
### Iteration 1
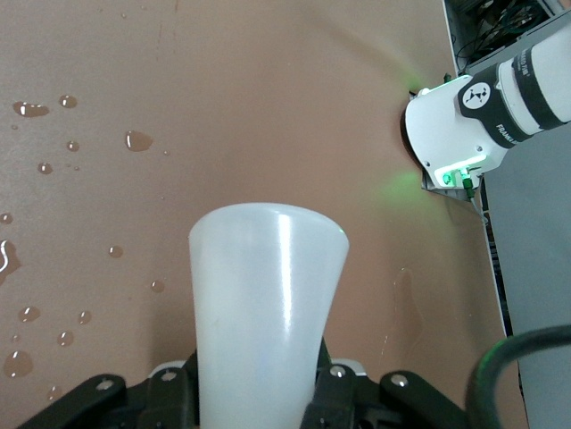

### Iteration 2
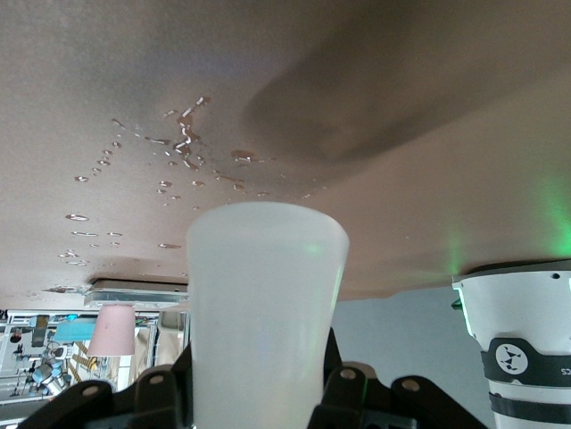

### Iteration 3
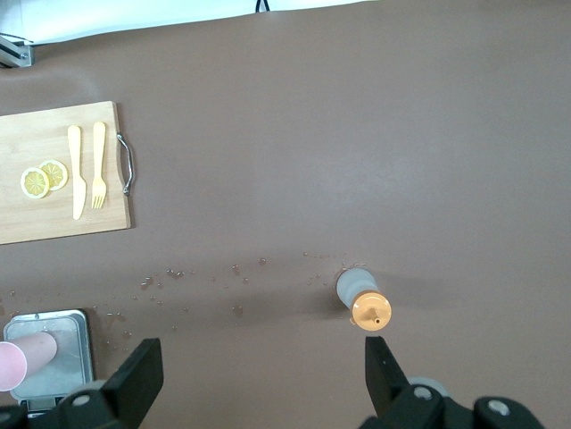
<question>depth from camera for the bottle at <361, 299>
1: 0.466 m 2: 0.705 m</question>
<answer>1</answer>
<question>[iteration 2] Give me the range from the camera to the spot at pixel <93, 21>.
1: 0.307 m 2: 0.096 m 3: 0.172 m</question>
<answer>2</answer>
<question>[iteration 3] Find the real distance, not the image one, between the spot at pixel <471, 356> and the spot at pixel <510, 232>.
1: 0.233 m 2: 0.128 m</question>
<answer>1</answer>
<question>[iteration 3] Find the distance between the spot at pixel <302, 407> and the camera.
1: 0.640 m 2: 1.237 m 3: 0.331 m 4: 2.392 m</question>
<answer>1</answer>
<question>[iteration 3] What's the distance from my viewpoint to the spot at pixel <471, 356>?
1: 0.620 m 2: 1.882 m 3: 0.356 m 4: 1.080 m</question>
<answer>1</answer>
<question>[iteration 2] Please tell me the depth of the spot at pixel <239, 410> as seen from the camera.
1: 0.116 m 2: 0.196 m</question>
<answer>1</answer>
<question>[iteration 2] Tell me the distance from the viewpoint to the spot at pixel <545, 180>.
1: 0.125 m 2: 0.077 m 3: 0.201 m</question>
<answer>3</answer>
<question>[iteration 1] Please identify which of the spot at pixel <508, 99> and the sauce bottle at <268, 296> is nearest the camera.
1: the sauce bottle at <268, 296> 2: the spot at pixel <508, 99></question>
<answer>1</answer>
